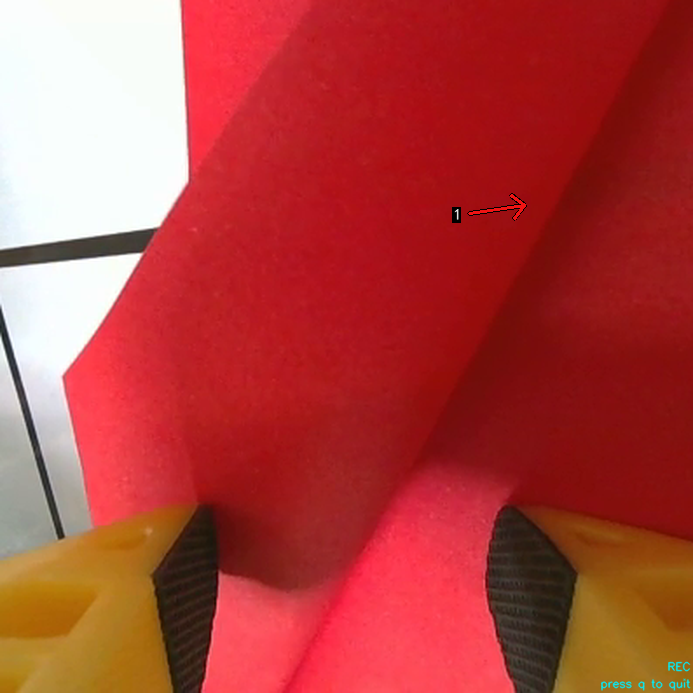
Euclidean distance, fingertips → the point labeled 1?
about 5.0 cm

